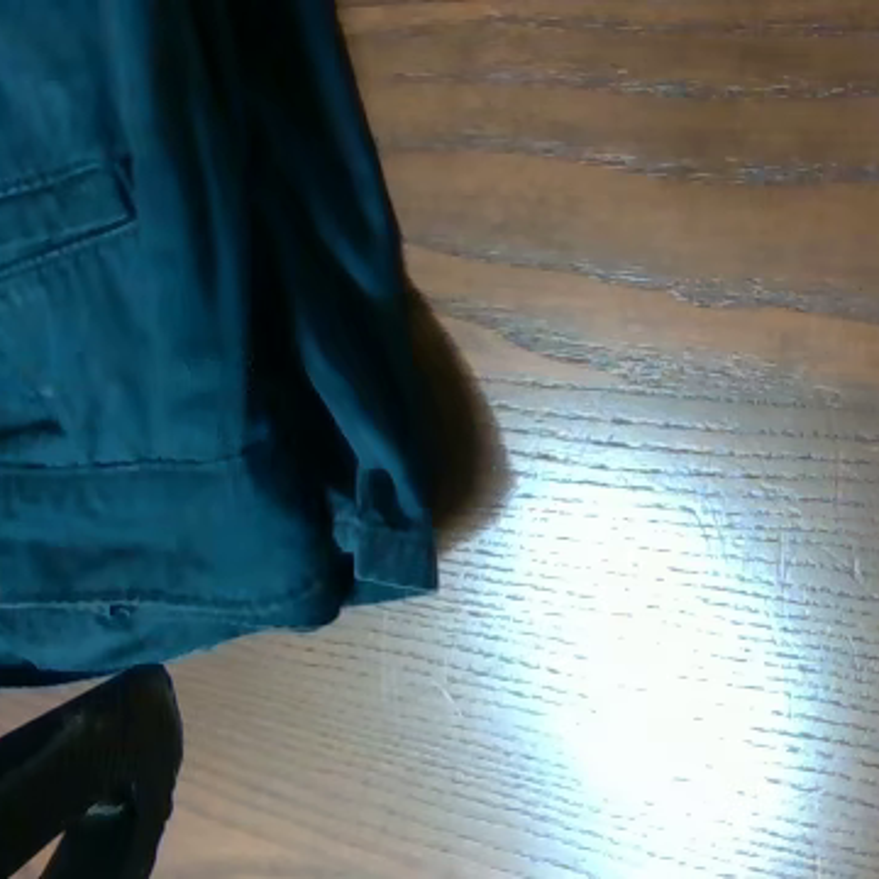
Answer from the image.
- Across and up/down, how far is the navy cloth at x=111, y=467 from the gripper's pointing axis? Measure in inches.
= left 4.6; down 0.8
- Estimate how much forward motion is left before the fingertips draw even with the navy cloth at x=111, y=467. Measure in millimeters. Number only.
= 110
